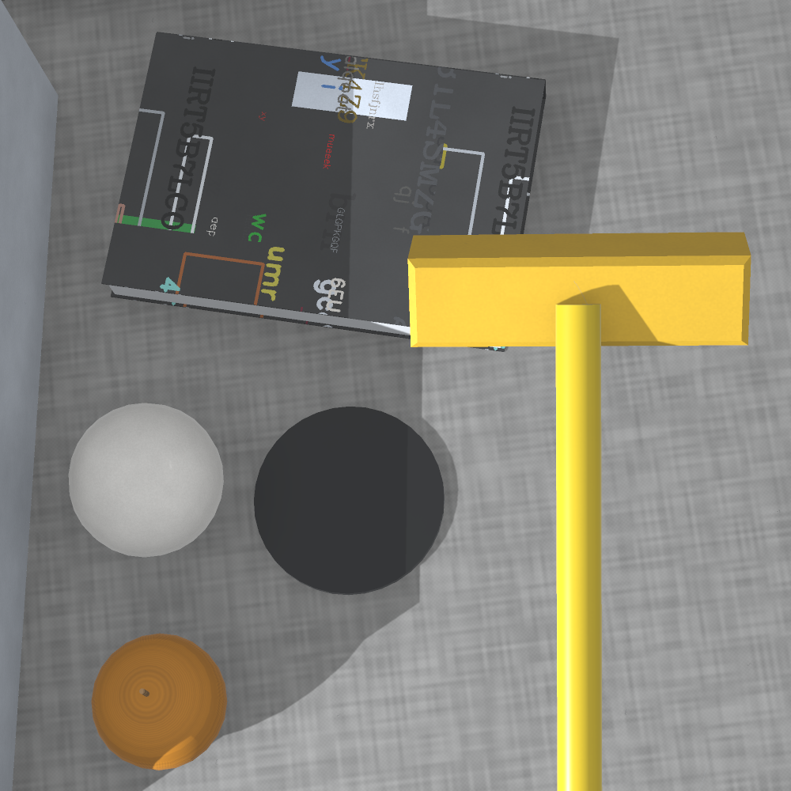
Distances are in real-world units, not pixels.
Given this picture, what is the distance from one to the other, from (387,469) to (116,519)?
0.137 meters

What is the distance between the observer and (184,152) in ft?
3.267

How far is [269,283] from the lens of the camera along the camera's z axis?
973mm

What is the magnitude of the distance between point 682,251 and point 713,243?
0.012 m

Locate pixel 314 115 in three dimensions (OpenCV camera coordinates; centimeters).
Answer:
(-4.1, -14.1, 99.5)

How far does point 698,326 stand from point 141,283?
501 mm

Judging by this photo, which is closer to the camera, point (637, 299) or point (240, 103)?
point (637, 299)

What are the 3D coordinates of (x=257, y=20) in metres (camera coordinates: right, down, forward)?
(-0.072, -0.196, 1.036)

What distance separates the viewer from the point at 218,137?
99.6 cm

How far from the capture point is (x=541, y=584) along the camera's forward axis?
0.944m

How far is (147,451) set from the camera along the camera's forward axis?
2.963ft

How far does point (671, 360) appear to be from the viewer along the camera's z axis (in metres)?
0.969

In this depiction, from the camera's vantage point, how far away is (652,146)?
99.9 cm

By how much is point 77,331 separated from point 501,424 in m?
0.219

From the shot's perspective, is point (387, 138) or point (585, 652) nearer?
point (585, 652)

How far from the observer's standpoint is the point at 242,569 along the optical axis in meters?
0.958

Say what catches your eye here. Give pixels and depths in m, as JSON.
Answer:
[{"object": "coaster", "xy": [349, 500], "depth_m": 0.959}]
